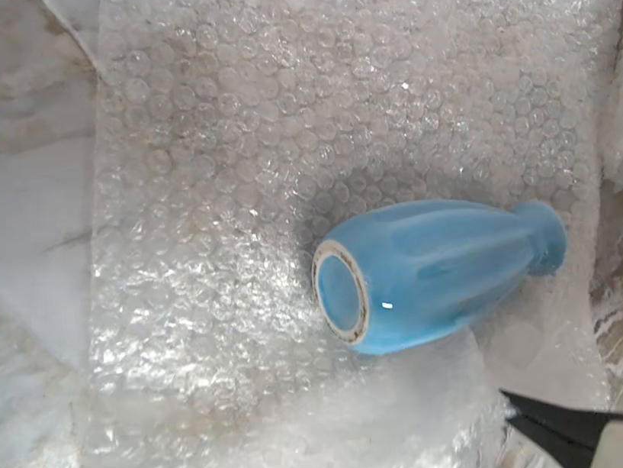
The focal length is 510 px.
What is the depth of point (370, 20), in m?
0.251
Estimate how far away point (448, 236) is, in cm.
21.4
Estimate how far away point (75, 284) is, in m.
0.199
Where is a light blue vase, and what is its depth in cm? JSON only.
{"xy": [417, 266], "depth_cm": 20.3}
